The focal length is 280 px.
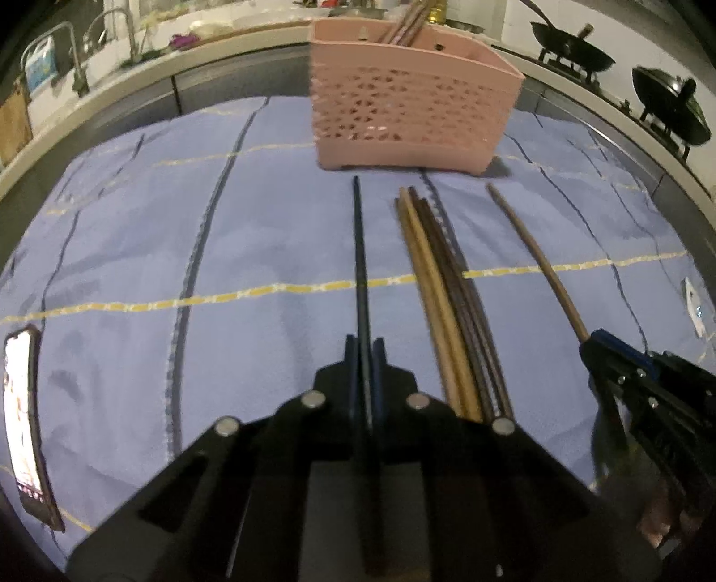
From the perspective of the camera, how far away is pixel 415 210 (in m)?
0.176

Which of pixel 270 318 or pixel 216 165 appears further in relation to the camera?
pixel 216 165

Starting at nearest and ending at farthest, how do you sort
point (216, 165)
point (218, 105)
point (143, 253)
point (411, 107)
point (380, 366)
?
point (380, 366), point (143, 253), point (411, 107), point (216, 165), point (218, 105)

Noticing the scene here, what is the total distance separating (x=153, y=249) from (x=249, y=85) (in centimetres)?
50.7

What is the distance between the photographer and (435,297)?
14.2cm

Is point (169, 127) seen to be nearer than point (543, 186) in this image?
No

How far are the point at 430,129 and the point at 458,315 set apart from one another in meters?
0.140

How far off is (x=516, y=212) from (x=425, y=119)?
0.105 meters

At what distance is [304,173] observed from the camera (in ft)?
0.655

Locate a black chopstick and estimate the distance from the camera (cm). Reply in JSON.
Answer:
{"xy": [360, 250], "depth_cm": 15.9}

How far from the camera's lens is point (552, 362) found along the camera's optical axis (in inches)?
5.13

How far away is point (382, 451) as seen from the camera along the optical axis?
0.067 meters

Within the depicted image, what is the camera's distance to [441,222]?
0.594 feet

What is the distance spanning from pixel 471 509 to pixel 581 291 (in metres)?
0.189

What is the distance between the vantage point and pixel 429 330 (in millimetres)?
136

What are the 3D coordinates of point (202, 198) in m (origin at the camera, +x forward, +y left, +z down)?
(0.177, 0.121, -0.064)

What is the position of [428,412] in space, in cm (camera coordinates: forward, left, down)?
(7.6, -2.0, 3.9)

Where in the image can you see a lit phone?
[24, 425]

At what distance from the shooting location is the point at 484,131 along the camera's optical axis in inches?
7.24

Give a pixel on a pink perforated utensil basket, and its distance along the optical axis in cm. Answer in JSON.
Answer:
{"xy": [415, 112], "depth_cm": 16.9}
